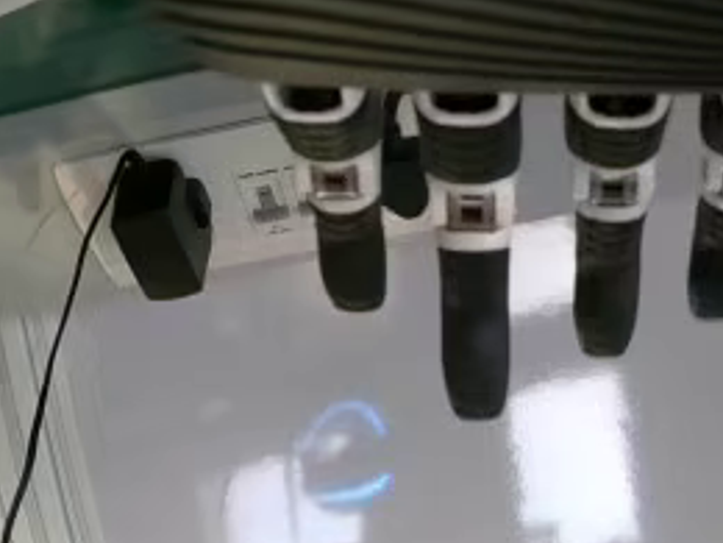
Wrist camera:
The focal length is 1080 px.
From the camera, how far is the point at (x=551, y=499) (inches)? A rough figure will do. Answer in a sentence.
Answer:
The distance between the lens and the point at (x=551, y=499) is 22 inches.
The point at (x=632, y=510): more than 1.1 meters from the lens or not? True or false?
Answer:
false
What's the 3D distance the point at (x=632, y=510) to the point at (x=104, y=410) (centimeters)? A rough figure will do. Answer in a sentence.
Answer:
The direct distance between the point at (x=632, y=510) and the point at (x=104, y=410) works out to 29 centimeters.
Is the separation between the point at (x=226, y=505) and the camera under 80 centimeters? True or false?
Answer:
true
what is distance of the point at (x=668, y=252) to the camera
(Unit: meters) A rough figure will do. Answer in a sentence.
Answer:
The camera sees the point at (x=668, y=252) at a depth of 0.55 meters.
